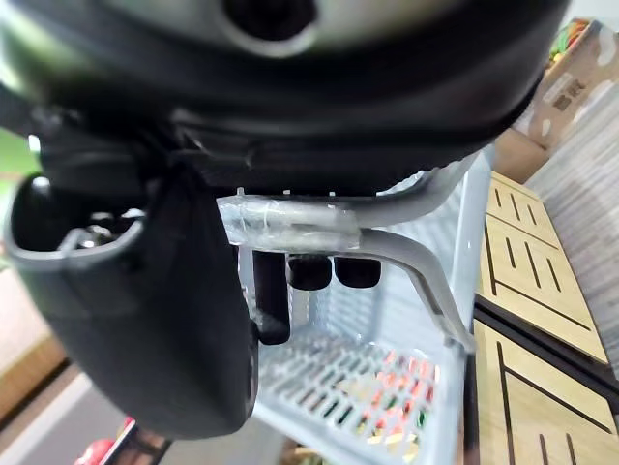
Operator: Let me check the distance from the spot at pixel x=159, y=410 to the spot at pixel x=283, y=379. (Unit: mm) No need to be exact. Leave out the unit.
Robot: 235
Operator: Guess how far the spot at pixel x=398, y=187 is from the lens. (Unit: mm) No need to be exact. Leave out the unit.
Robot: 85
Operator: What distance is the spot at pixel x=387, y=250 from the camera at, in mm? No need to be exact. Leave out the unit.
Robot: 87
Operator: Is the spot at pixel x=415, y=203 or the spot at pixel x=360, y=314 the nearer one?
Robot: spot at pixel x=415, y=203
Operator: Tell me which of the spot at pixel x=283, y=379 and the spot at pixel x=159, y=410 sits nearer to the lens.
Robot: spot at pixel x=159, y=410
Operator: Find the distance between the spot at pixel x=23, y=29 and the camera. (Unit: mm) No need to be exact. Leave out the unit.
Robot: 36
